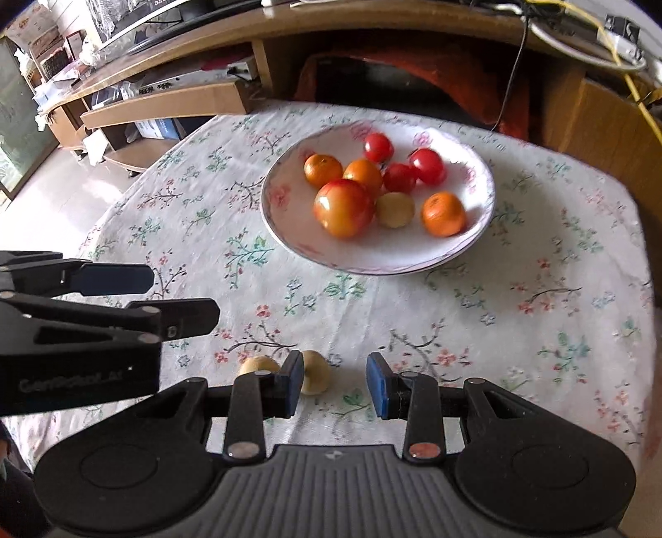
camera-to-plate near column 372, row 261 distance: 0.215 m
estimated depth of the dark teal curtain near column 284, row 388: not in frame
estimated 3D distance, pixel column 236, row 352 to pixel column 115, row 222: 0.238 m
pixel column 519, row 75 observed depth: 0.359 m
